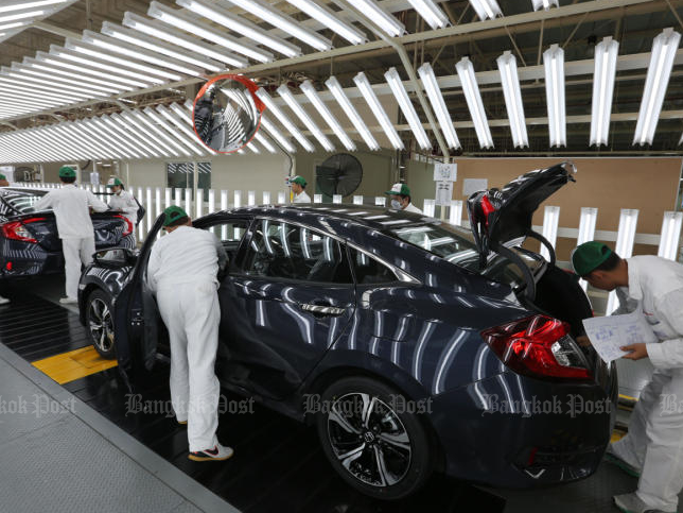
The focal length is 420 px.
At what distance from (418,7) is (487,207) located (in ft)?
8.24

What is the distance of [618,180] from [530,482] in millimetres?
5774

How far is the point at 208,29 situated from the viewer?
447cm

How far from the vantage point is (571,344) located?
1788 mm

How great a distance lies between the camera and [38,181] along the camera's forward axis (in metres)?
18.3

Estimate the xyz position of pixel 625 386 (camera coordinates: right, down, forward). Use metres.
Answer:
(2.33, 1.06, 3.35)

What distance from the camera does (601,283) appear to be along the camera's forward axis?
81.0 inches

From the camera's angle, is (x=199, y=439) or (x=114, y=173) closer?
(x=199, y=439)

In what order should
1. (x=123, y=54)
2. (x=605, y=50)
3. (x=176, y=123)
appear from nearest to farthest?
1. (x=605, y=50)
2. (x=123, y=54)
3. (x=176, y=123)

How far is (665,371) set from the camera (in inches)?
87.7

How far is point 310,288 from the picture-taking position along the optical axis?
7.46 ft

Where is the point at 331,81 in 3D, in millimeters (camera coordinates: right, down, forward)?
(-132, -2374, 5633)

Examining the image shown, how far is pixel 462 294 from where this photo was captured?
1872 millimetres

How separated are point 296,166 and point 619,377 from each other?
686 cm

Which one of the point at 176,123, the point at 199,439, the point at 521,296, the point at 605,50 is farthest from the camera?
the point at 176,123

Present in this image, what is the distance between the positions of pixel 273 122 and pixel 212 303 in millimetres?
5688

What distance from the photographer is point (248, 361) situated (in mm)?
2536

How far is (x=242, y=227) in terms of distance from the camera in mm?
2803

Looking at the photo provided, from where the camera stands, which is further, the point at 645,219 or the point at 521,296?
the point at 645,219

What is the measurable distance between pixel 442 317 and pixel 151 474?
72.3 inches

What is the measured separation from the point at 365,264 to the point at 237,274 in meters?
0.93

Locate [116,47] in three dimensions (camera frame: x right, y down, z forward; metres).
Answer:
(-2.78, -2.59, 5.23)
